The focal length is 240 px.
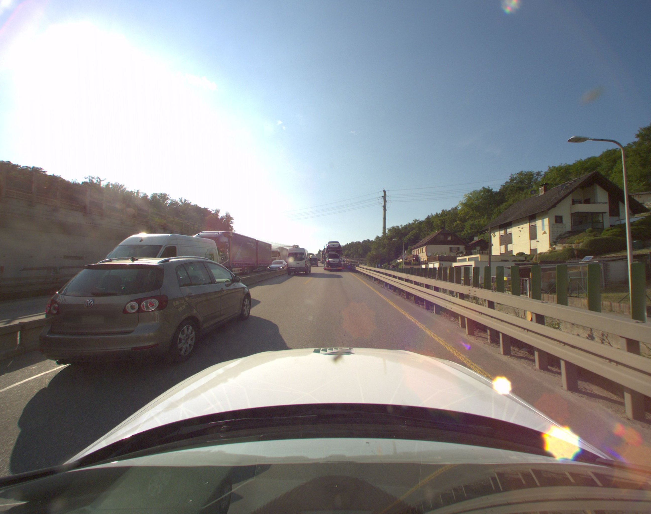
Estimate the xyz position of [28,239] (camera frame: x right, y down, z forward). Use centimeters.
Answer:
(-1632, -87, 1318)

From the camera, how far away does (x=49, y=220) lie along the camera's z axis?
13276 millimetres

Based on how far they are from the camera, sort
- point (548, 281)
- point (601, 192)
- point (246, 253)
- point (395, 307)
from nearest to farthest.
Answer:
point (395, 307)
point (548, 281)
point (246, 253)
point (601, 192)

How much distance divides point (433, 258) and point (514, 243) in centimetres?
1463

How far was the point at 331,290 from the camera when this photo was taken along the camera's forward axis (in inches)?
453

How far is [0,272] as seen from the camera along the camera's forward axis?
36.1 ft

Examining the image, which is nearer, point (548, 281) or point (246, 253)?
point (548, 281)

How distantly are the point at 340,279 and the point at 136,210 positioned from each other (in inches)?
660

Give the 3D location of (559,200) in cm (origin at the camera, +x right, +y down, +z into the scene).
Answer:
(2866, -684, 3041)

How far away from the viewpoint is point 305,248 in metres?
23.7

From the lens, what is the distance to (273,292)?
11.4 metres

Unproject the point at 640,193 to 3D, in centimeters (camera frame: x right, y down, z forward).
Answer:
(5366, -1068, 4212)

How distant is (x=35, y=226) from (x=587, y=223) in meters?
49.7

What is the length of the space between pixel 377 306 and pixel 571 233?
3724cm

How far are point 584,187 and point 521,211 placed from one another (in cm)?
728

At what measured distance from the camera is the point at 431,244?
5764cm

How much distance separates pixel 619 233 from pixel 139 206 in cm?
4637

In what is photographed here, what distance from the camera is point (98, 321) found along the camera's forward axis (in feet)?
8.48

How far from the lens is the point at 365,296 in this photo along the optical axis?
31.8ft

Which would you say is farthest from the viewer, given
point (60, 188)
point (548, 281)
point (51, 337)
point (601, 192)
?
point (601, 192)

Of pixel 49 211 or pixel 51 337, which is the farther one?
pixel 49 211

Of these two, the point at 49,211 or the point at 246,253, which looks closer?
the point at 49,211

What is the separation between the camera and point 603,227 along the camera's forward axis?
2826 centimetres
